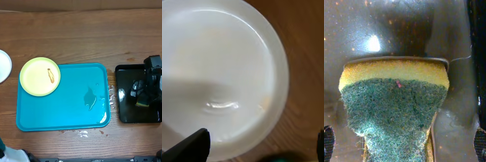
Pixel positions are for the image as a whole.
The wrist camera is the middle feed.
how to center the jaws on the white plate at x=204, y=69? left or right, up or down, how much
(A) 70 mm left, then 0 mm up (B) 70 mm right, then 0 mm up
A
Determine if the end effector, advanced 60 mm along its pointing direction, would still be short of the white plate at x=204, y=69.
(A) Yes (B) No
A
